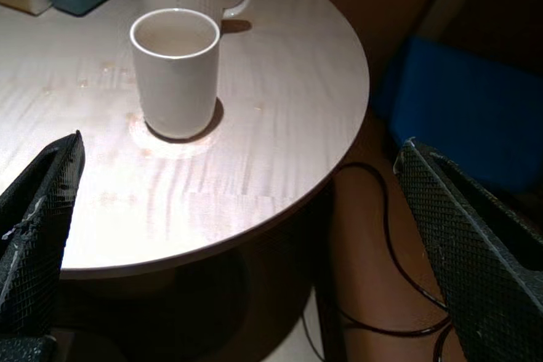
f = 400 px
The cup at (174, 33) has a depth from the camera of 35.3 cm.
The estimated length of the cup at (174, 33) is 11.4 cm.
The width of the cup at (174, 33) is 6.8 cm.
